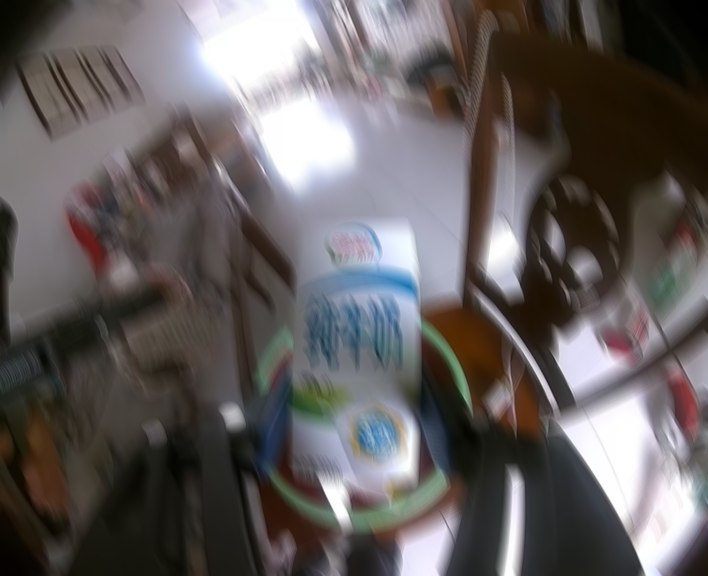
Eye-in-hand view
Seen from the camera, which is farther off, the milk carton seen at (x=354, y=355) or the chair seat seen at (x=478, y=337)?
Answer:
chair seat
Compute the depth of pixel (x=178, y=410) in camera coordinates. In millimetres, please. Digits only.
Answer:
236
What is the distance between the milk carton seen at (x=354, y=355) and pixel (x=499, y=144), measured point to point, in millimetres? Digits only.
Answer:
2048
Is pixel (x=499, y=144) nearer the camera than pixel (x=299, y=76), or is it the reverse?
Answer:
pixel (x=499, y=144)
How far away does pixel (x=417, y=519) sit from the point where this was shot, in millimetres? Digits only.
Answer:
362
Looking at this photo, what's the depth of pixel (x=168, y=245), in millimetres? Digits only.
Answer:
460
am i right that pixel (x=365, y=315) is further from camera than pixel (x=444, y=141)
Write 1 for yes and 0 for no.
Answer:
0
